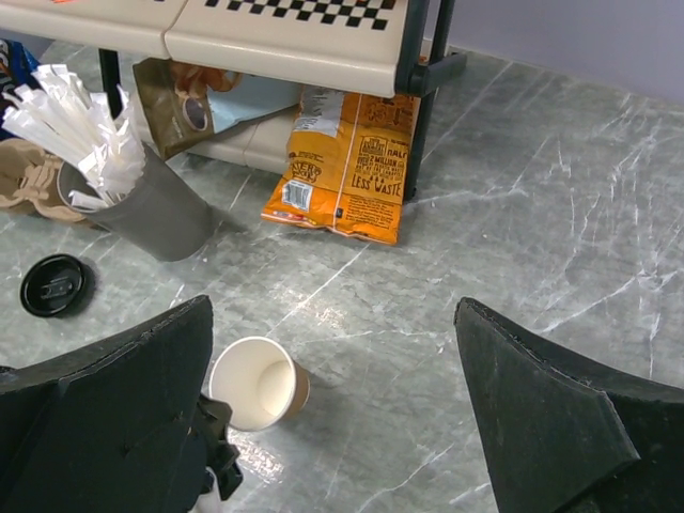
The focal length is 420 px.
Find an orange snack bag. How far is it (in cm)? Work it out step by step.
Pixel: (340, 186)
Opposite edges: (288, 151), (405, 171)
Size in pixels = sqrt((405 - 288)^2 + (171 - 151)^2) = 119 px
Actual size ≈ 14.6 cm
Depth = focal length * actual size / size in pixels = 420 * 14.6 / 119 = 51.5 cm
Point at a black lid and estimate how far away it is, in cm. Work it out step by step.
Pixel: (58, 283)
Opposite edges: (30, 312), (81, 262)
Size in pixels = sqrt((81 - 30)^2 + (312 - 262)^2) = 71 px
Actual size ≈ 9.1 cm
Depth = focal length * actual size / size in pixels = 420 * 9.1 / 71 = 53.8 cm
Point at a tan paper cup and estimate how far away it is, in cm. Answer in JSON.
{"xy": [262, 384], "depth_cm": 49.8}
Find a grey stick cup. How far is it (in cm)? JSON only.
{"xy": [162, 216], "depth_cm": 49.3}
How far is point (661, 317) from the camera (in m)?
0.466
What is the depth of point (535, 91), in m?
0.586
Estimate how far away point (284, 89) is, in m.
0.589
